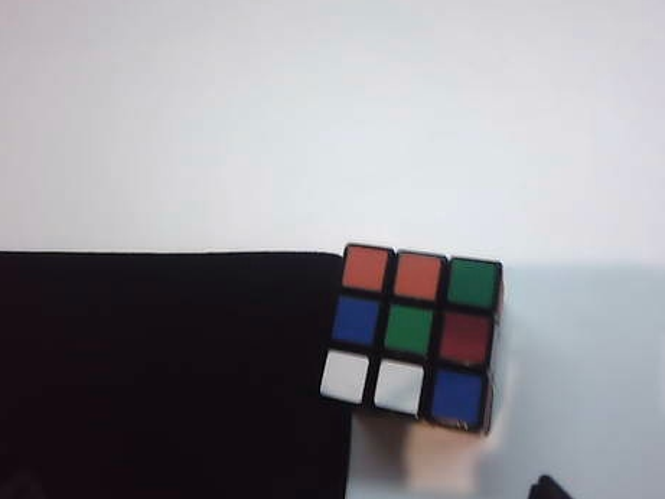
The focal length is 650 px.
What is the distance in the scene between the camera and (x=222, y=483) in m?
0.284

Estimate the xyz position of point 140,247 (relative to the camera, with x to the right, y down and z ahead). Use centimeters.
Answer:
(-9.7, -0.1, 33.6)

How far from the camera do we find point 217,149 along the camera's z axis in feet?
1.125

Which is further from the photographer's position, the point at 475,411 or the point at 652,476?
the point at 652,476

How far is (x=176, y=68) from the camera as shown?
14.43 inches

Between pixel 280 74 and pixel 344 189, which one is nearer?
pixel 344 189

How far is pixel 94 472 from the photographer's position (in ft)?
0.988

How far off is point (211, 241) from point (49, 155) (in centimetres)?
11.6

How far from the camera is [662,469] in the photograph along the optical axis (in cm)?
24.6

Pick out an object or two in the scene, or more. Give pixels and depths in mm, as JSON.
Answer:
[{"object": "cube", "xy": [416, 335], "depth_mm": 227}]

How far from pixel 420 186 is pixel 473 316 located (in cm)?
9.9

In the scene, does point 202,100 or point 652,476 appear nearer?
point 652,476

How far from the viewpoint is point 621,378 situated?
26.0 cm

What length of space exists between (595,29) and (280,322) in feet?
0.667

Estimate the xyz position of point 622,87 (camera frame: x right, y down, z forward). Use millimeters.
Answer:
(133, -74, 297)

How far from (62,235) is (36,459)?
0.112 metres

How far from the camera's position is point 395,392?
223 millimetres

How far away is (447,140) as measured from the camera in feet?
1.021
